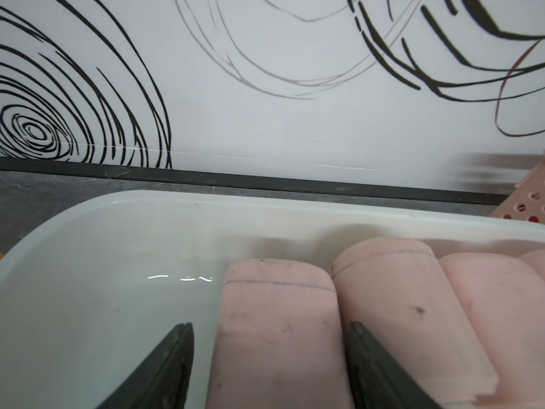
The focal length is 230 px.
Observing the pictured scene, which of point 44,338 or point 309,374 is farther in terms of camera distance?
point 44,338

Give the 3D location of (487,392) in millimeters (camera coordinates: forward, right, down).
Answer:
(84, 78, 63)

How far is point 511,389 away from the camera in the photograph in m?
0.091

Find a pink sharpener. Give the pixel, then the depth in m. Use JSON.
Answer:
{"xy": [277, 301], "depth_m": 0.097}

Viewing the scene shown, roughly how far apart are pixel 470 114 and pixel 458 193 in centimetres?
10.8

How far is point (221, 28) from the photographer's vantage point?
0.197 metres

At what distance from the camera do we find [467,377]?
80mm

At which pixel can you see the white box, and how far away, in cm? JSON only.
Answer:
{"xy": [160, 200], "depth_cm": 13.6}

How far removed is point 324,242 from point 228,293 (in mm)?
83

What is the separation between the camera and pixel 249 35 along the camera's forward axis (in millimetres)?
200

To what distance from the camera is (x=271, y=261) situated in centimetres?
11.1

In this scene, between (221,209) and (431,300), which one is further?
(221,209)

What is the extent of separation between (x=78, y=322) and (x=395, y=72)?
310 millimetres

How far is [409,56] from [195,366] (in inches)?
11.54

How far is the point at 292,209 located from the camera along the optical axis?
0.477 feet

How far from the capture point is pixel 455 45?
210 millimetres

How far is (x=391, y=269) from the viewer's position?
0.340ft

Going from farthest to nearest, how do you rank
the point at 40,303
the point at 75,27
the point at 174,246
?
1. the point at 75,27
2. the point at 174,246
3. the point at 40,303

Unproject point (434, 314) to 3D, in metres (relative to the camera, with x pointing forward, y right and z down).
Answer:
(0.091, 0.064, 0.040)
